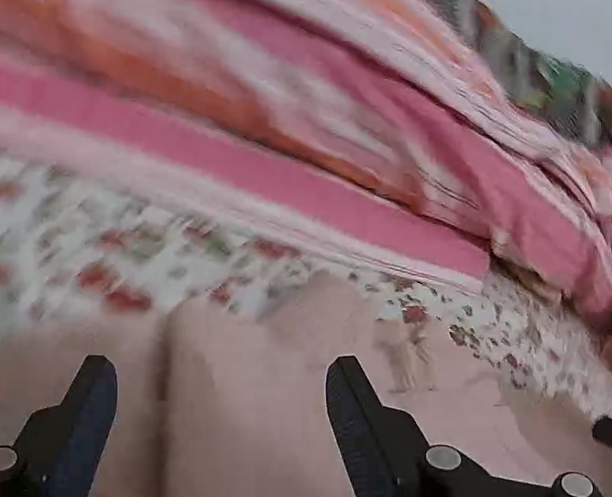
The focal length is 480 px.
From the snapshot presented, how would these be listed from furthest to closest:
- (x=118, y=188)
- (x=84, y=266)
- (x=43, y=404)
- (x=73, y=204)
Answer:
1. (x=118, y=188)
2. (x=73, y=204)
3. (x=84, y=266)
4. (x=43, y=404)

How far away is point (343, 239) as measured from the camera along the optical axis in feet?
1.28

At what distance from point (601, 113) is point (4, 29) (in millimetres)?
760

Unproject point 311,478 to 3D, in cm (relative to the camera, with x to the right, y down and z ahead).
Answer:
(0.5, 8.8, 16.8)

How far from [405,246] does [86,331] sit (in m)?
0.31

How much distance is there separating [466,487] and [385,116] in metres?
0.36

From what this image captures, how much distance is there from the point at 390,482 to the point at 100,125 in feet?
1.03

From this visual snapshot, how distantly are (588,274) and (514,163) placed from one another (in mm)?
235

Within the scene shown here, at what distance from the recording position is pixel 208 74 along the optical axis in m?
0.35

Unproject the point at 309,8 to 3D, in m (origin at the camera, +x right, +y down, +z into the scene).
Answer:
(0.009, -0.188, 0.342)

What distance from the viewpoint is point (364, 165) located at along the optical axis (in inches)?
17.05

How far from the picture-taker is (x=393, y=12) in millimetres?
391

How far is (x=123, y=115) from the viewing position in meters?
0.34

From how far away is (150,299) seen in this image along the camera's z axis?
23.3cm

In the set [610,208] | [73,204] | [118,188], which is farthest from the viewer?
[610,208]

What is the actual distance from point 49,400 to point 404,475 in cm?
13.5

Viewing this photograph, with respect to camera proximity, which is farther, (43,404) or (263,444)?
(263,444)

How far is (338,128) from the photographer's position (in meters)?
0.40

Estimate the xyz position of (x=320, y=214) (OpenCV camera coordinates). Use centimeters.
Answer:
(1.2, -2.8, 39.0)

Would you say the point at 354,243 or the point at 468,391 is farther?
the point at 354,243

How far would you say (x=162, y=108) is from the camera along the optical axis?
0.37 m

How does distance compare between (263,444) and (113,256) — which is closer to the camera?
(263,444)

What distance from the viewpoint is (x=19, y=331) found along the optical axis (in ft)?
0.55
